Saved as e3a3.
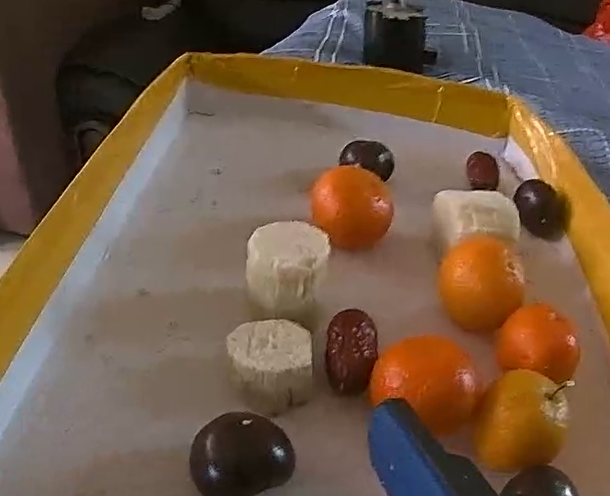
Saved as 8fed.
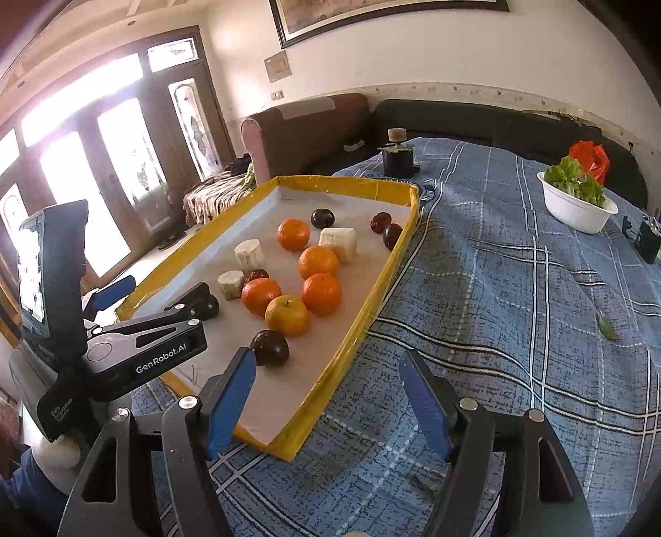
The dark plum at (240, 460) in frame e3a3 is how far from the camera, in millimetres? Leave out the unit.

123

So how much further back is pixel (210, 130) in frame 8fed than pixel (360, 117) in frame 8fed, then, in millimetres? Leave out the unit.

998

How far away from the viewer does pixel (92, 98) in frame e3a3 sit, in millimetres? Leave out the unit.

1192

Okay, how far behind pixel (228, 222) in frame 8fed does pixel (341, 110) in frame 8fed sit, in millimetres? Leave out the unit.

1058

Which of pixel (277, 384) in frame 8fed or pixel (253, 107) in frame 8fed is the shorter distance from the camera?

pixel (277, 384) in frame 8fed

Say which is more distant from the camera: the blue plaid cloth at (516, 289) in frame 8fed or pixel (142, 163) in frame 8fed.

pixel (142, 163) in frame 8fed

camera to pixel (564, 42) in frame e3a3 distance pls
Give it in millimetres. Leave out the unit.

578

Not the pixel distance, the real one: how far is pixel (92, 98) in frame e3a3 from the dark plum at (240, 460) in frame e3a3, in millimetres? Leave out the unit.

1274

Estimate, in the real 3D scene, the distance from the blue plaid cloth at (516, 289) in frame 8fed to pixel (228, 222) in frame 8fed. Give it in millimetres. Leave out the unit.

349

